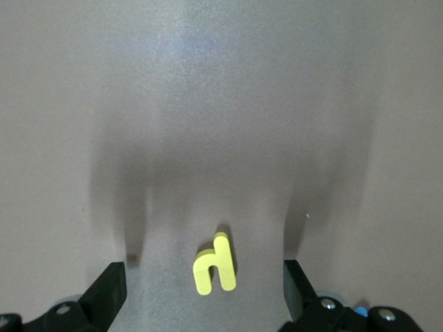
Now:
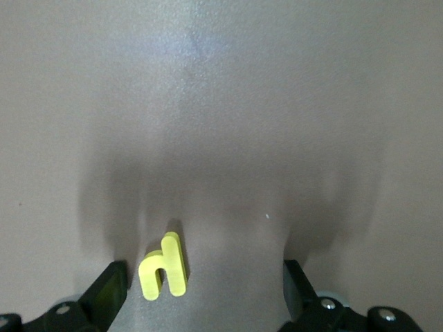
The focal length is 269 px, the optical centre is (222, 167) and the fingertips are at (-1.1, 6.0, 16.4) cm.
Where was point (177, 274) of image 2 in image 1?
[227, 271]
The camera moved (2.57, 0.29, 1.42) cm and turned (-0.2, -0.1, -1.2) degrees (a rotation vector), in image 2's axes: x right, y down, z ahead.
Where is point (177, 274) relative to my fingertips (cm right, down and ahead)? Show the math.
Match in image 1: (227, 271)
Lens distortion: small
Corrected for the turn = (227, 271) rotated by (0.2, 0.1, 1.2) degrees = (225, 270)
Disparity in x = 225 - 177 = 48 px
Pixels from centre = 225 - 222 = 3 px
Depth = (focal length · move right - pixels from centre · move ahead) / disparity = (269 · 2.57 - 3 · 1.42) / 48 = (691.33 - 4.26) / 48 = 687.07 / 48 = 14.3 cm
Right of the camera = (x - centre x) · depth / focal length = (177 - 222) · 14.3 / 269 = -2.4 cm
Down from the camera = (y - centre y) · depth / focal length = (274 - 167) · 14.3 / 269 = 5.7 cm
From the fingertips = (right, down, depth) - fingertips = (-2.4, 5.7, 14.3) - (-1.1, 6.0, 16.4) = (-1.3, -0.3, -2.1) cm
Between the fingers? yes
